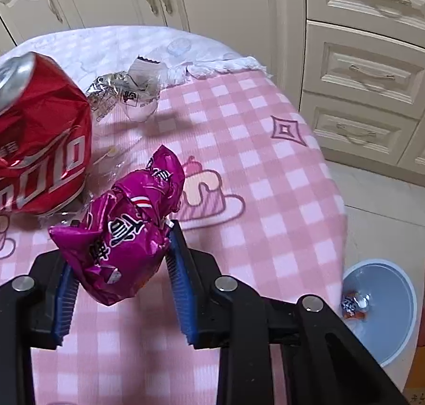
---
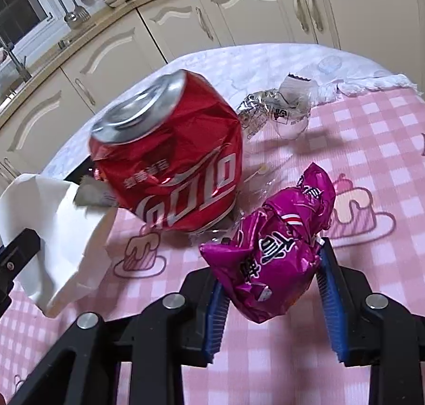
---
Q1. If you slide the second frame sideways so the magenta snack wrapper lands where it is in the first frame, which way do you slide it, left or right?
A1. left

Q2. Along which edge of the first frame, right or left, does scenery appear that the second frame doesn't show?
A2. right

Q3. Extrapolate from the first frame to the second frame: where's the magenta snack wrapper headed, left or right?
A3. right

